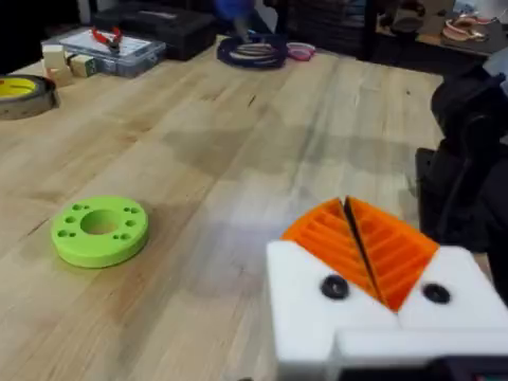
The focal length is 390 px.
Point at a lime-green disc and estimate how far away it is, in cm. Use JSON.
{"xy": [100, 228], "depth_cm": 39.1}
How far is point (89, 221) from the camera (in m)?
0.39
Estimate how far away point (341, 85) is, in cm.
76.9
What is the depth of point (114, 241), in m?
0.36
